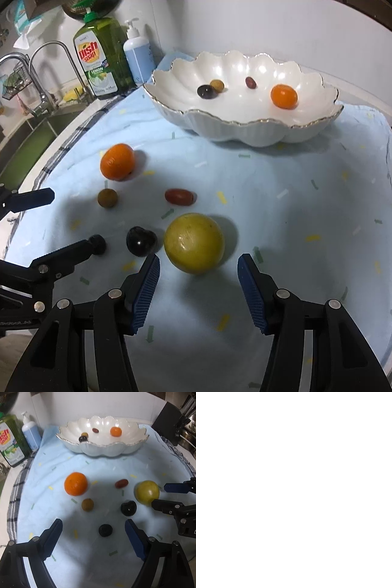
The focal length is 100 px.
Query: Who's closer to the camera, the red oblong fruit located at x=121, y=483 or the light blue cloth located at x=57, y=462?
Result: the red oblong fruit
Query: Now find how far the blue pump bottle located at x=30, y=433 is from the light blue cloth located at x=57, y=462. Answer in centimetres.
Result: around 18.5 cm
Query: Can you tell how far the blue pump bottle located at x=30, y=433 is from the camera in centimetres?
Result: around 23.3 cm
Query: Need to know if the surface at x=61, y=421 is further from the camera than the surface at x=83, y=475.
Result: yes
